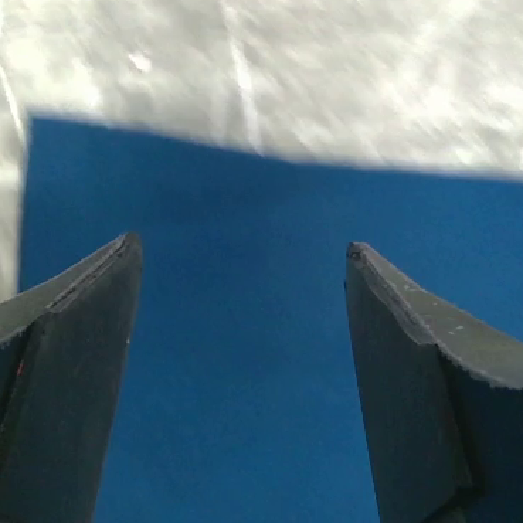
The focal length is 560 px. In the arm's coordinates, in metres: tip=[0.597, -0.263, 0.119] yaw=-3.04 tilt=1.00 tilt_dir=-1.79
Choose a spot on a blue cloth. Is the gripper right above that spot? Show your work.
Blue cloth: at (240, 427)
Going straight down, the gripper lands at: (149, 234)
Error right in the picture: about 0.043 m
Error up in the picture: about -0.089 m
Picture right, in the arm's axes = (cos(yaw), sin(yaw)) = (cos(-3.04), sin(-3.04)) = (-0.995, -0.101)
Picture up, in the arm's axes = (-sin(yaw), cos(yaw)) = (0.101, -0.995)
Move = error right * picture right + error up * picture up = 0.043 * (-0.995, -0.101) + (-0.089) * (0.101, -0.995) = (-0.052, 0.084) m
New position = tip + move = (0.597, -0.263) + (-0.052, 0.084) = (0.545, -0.179) m
Distance to move = sqrt((-0.052)^2 + 0.084^2) = 0.099 m
Lined up (within 0.02 m)? 0.099 >= 0.02, so no
